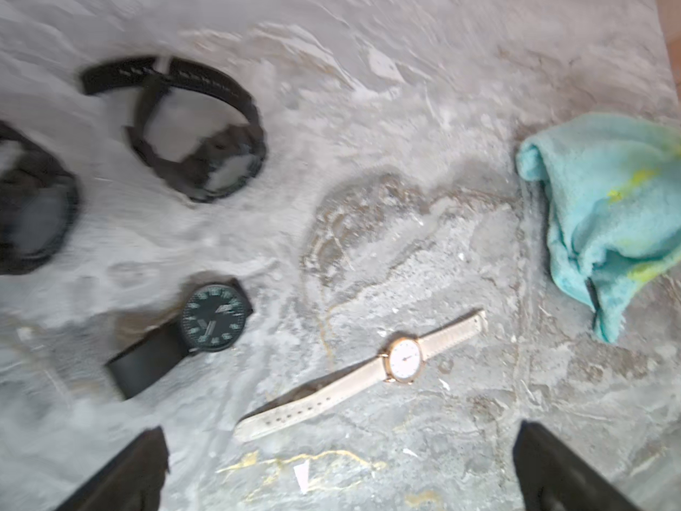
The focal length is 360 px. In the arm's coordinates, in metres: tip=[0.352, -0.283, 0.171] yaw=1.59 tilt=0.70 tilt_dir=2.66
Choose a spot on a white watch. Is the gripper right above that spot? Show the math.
White watch: at (402, 357)
Going straight down, the gripper lands at: (252, 348)
Offset right in the picture ≈ 0.112 m
Offset up in the picture ≈ -0.012 m
Picture right, in the arm's axes = (cos(yaw), sin(yaw)) = (cos(1.59), sin(1.59)) = (-0.019, 1.000)
Picture up, in the arm's axes = (-sin(yaw), cos(yaw)) = (-1.000, -0.019)
Move = offset right × picture right + offset up × picture up = 0.112 × (-0.019, 1.000) + (-0.012) × (-1.000, -0.019) = (0.010, 0.112) m
Target = tip + move = (0.352, -0.283) + (0.010, 0.112) = (0.362, -0.171) m
Length of the move = √(0.010² + 0.112²) = 0.112 m
Lined up (within 0.02 m)? 0.112 ≥ 0.02, so no
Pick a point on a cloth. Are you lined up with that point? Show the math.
Cloth: at (618, 205)
Going straight down, the gripper lands at: (252, 348)
Offset right in the picture ≈ 0.290 m
Offset up in the picture ≈ 0.099 m
Picture right, in the arm's axes = (cos(yaw), sin(yaw)) = (cos(1.59), sin(1.59)) = (-0.019, 1.000)
Picture up, in the arm's axes = (-sin(yaw), cos(yaw)) = (-1.000, -0.019)
Move = offset right × picture right + offset up × picture up = 0.290 × (-0.019, 1.000) + 0.099 × (-1.000, -0.019) = (-0.105, 0.288) m
Target = tip + move = (0.352, -0.283) + (-0.105, 0.288) = (0.247, 0.005) m
Length of the move = √((-0.105)² + 0.288²) = 0.307 m
Lined up (within 0.02 m)? 0.307 ≥ 0.02, so no
